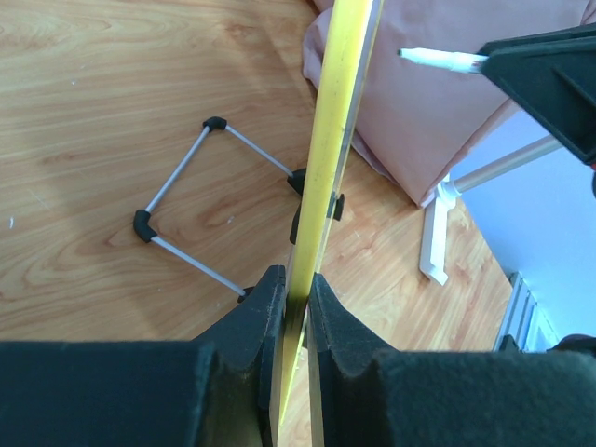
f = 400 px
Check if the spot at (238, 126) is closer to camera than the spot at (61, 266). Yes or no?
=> No.
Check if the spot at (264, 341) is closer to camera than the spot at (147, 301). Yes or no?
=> Yes.
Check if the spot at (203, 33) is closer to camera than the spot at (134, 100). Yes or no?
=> No.
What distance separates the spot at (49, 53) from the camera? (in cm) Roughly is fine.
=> 30 cm.
